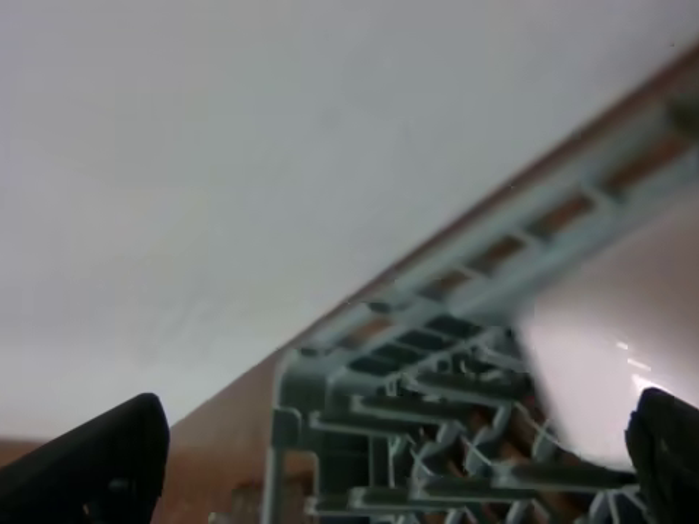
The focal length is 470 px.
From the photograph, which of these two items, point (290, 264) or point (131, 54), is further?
point (290, 264)

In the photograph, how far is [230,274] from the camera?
0.49 meters

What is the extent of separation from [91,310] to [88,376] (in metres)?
0.25

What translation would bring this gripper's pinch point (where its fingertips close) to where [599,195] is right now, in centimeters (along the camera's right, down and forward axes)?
(9.9, -6.3, 9.9)

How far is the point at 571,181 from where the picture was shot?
0.624ft

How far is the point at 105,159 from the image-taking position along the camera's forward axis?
358 mm

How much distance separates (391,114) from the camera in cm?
31.3

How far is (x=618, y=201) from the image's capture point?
196mm

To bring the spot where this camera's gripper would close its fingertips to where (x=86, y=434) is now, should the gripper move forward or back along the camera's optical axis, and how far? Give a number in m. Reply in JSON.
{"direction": "back", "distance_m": 0.017}

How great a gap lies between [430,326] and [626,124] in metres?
0.18

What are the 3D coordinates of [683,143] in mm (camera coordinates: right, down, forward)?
(127, -45, 168)

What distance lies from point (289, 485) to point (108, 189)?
10.43 inches

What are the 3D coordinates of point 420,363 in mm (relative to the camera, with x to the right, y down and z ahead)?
(56, 79, 366)

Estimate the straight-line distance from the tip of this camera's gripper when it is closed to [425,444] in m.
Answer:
0.26

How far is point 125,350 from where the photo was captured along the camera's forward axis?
26.33 inches

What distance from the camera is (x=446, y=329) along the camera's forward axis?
1.044 ft

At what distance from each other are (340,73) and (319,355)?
20.3 centimetres

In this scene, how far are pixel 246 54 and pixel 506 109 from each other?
0.550 ft

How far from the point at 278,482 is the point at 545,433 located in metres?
0.20

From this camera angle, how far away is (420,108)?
30.9 cm

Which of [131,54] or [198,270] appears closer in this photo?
[131,54]

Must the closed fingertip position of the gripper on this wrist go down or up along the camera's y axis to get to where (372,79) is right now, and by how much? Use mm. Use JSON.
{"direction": "up", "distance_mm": 147}

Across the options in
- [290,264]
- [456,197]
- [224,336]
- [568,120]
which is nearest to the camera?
[568,120]

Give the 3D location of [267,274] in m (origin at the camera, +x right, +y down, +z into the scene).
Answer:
(-0.083, 0.013, 0.493)

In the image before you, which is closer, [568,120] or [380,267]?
[568,120]

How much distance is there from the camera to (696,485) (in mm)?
72

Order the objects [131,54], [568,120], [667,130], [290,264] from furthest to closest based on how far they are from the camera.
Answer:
1. [290,264]
2. [568,120]
3. [131,54]
4. [667,130]
